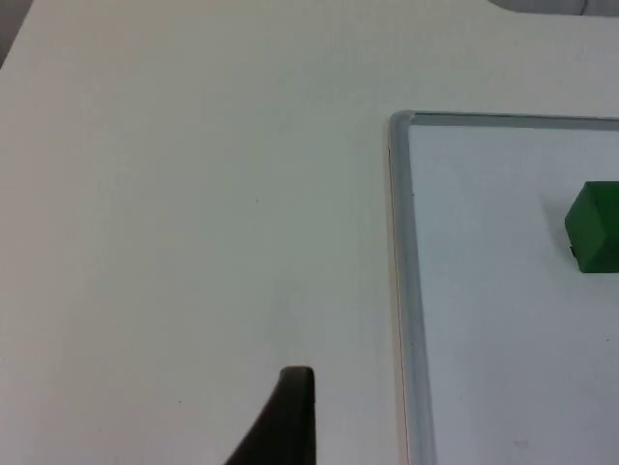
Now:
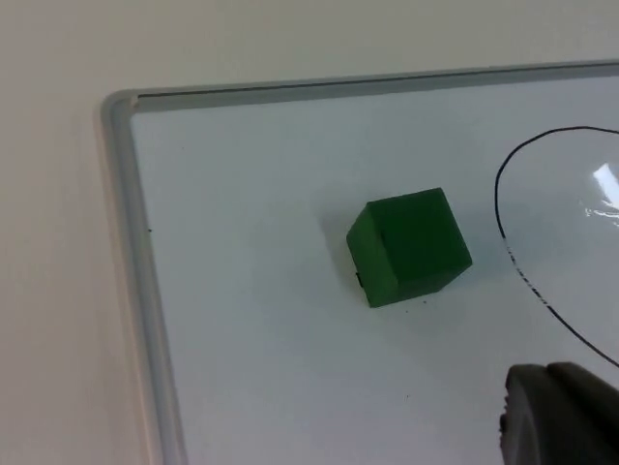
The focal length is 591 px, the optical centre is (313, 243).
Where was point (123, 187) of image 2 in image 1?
[398, 167]
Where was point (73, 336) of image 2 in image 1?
[357, 248]
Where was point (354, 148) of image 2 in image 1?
[577, 164]
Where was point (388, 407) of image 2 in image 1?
[588, 344]
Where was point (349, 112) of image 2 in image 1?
[575, 139]
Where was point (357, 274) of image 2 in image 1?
[571, 247]
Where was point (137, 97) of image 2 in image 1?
[414, 114]
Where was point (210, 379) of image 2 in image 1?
[446, 293]
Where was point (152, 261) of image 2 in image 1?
[413, 213]
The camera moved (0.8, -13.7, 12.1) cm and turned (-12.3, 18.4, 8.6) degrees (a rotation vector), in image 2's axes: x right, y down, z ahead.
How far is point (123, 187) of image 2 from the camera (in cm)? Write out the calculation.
In image 1: (398, 167)
Lens distortion: small
Corrected for the turn = (398, 167) rotated by (12.3, -18.4, -8.6) degrees = (183, 32)
Shift in y = 32 - 187 = -155 px
Pixels from centre = 32 - 243 = -211 px
Depth = (focal length × move down - pixels from centre × move ahead) / shift = (591 × (-13.7) - (-211) × 12.1) / (-155) = (-8096.7 - (-2553.1)) / (-155) = -5543.6 / (-155) = 35.8 cm
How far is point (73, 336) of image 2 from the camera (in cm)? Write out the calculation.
In image 1: (357, 248)
Lens distortion: small
Corrected for the turn = (357, 248) rotated by (12.3, -18.4, -8.6) degrees = (153, 125)
Shift in y = 125 - 336 = -211 px
Pixels from centre = 125 - 243 = -118 px
Depth = (focal length × move down - pixels from centre × move ahead) / shift = (591 × (-13.7) - (-118) × 12.1) / (-211) = (-8096.7 - (-1427.8)) / (-211) = -6668.9 / (-211) = 31.6 cm
